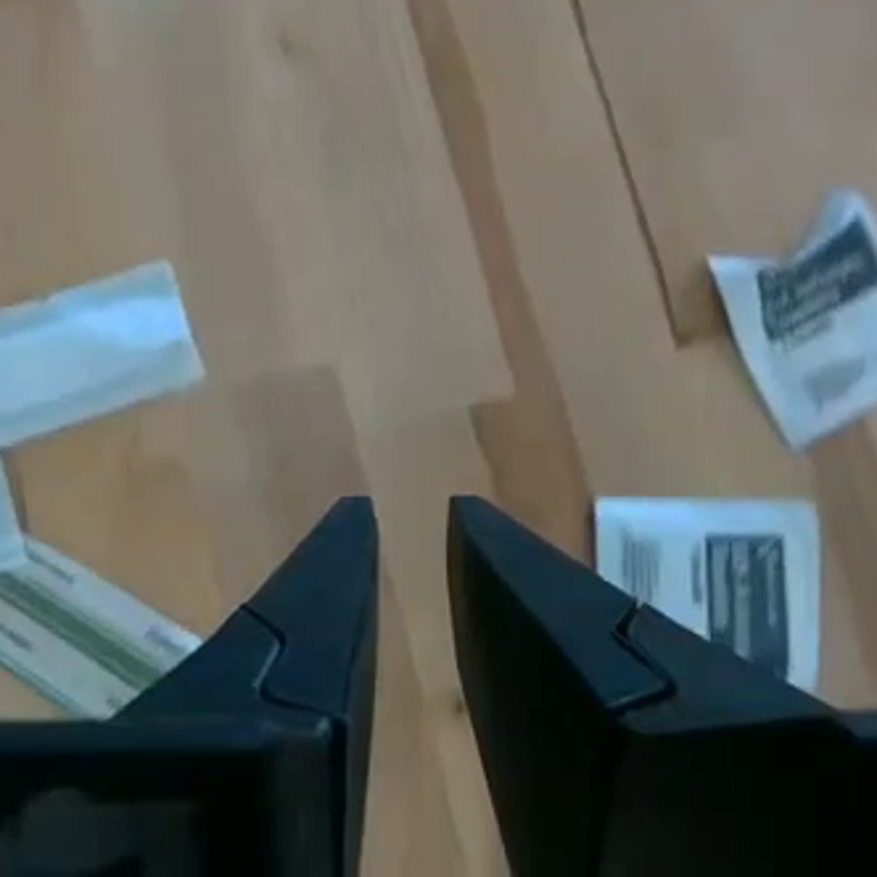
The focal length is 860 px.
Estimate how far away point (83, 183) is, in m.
0.232
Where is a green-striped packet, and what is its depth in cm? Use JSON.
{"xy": [43, 616], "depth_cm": 22.0}
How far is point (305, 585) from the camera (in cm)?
7.9
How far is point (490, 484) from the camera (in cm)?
22.3
